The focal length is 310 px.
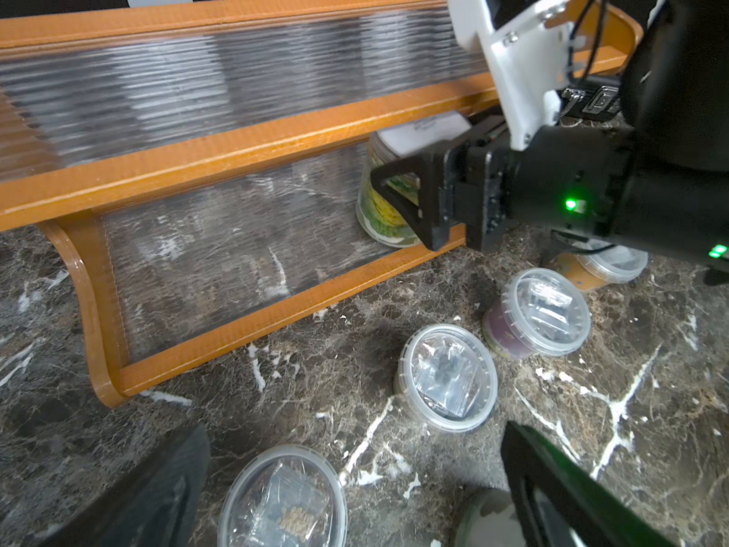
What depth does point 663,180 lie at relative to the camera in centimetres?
13.7

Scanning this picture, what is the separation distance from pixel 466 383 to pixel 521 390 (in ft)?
0.339

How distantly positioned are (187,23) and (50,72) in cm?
8.4

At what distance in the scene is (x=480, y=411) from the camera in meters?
0.212

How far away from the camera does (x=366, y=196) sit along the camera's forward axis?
307mm

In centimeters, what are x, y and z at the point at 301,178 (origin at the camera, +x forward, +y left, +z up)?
(35.5, 7.4, 10.5)

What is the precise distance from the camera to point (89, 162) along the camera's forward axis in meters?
0.146

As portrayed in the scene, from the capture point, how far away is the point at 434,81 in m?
0.224

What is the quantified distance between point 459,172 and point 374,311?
5.96 inches

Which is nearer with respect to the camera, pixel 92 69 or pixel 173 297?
pixel 92 69

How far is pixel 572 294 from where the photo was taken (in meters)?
0.264

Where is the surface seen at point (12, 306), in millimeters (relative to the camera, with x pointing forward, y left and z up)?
(250, 297, -26)

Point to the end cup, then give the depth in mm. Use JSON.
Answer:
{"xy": [284, 498], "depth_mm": 176}

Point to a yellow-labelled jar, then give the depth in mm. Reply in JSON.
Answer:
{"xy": [381, 222], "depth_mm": 305}

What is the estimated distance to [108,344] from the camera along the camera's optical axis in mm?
220

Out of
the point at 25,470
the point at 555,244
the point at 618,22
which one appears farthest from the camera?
the point at 555,244

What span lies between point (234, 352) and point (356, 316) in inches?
4.42

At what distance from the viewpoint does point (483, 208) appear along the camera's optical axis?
0.191 meters

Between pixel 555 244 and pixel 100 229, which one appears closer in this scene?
pixel 100 229
